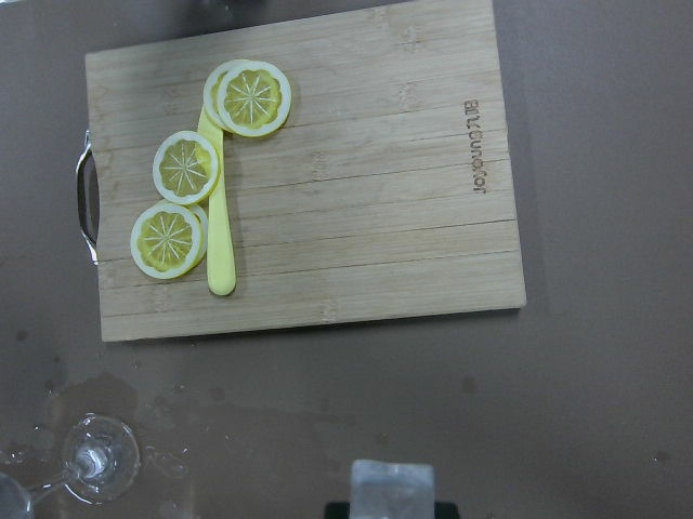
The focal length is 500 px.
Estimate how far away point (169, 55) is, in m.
0.406
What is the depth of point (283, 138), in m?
0.389
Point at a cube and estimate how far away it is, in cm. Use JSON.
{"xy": [392, 488], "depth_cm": 14.9}
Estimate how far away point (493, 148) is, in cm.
36.8
